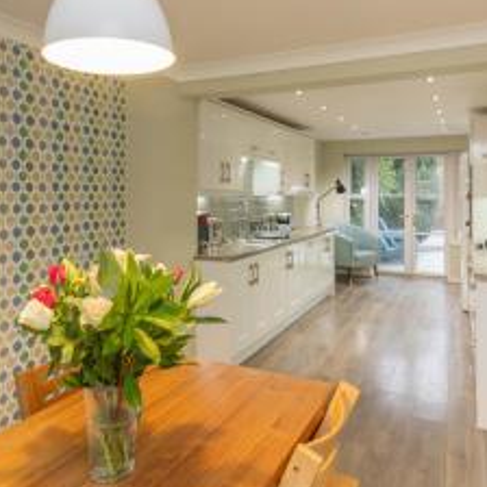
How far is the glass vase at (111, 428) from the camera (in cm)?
116.2
